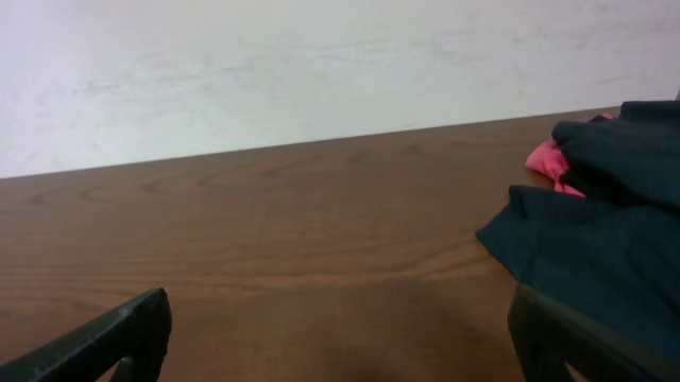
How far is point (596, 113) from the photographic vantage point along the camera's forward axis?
571mm

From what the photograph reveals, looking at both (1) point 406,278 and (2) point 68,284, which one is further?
(2) point 68,284

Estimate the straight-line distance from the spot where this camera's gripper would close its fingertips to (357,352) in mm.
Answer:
189

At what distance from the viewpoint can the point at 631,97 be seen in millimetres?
579

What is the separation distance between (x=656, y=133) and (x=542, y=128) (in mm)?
162

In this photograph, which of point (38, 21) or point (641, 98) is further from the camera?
point (641, 98)

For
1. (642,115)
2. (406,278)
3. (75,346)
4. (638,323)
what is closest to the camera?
(75,346)

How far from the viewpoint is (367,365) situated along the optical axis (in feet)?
0.826

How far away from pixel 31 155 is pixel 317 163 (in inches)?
21.18

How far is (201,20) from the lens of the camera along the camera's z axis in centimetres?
51.1

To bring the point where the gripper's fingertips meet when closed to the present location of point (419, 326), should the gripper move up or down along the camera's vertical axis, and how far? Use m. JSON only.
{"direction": "down", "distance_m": 0.074}

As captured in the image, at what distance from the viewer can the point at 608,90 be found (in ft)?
1.877

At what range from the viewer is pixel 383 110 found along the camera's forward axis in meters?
0.583

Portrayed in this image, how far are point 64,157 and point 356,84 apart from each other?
0.548 metres

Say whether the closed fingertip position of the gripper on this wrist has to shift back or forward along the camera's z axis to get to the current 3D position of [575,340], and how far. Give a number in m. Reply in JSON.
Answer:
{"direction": "back", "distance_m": 0.026}

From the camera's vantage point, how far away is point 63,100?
573 mm

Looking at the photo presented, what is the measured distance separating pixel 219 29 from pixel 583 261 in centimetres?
54.1

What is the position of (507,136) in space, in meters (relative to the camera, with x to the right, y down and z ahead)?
(0.267, -0.084, 0.538)

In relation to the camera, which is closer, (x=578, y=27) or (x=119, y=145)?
(x=578, y=27)

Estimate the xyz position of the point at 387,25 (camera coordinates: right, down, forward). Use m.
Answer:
(0.076, -0.247, 0.519)

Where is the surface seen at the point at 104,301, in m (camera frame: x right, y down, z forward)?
(-0.231, 0.112, 0.339)

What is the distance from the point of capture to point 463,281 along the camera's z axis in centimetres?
30.6

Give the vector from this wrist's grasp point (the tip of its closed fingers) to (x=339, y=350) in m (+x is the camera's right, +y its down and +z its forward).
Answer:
(0.002, 0.089, 0.170)

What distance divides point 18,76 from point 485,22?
74.6 cm

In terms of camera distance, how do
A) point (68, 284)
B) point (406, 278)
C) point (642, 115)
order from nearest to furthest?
point (406, 278), point (68, 284), point (642, 115)

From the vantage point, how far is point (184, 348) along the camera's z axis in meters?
0.282

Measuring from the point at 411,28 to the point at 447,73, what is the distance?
0.094 m
